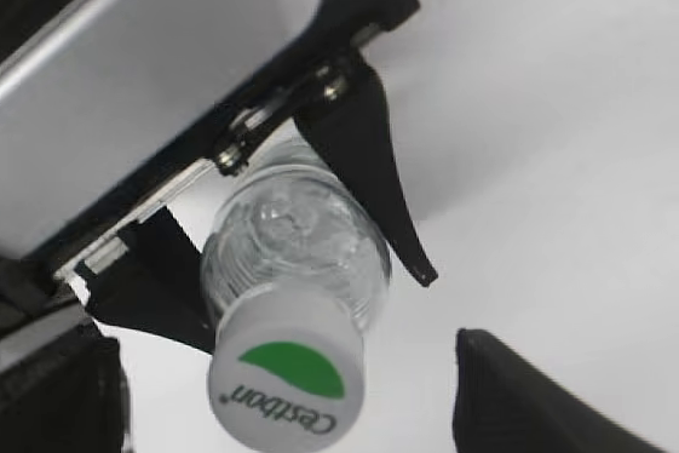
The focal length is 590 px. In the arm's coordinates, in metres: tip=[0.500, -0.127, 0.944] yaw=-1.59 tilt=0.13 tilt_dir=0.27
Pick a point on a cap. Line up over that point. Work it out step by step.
Cap: pixel (286, 385)
Going straight down, the gripper lands at: (288, 381)
Offset right in the picture: about 0.000 m
Offset up in the picture: about 0.005 m
Picture right, in the arm's axes = (cos(yaw), sin(yaw)) = (cos(-1.59), sin(-1.59)) = (-0.019, -1.000)
Picture up, in the arm's axes = (-sin(yaw), cos(yaw)) = (1.000, -0.019)
Move = offset right * picture right + offset up * picture up = 0.000 * (-0.019, -1.000) + 0.005 * (1.000, -0.019) = (0.005, 0.000) m
Target = tip + move = (0.500, -0.127) + (0.005, 0.000) = (0.505, -0.127) m
Length of the move = sqrt(0.005^2 + 0.000^2) = 0.005 m
Lined up before the move (within 0.02 m)? 0.005 < 0.02, so yes
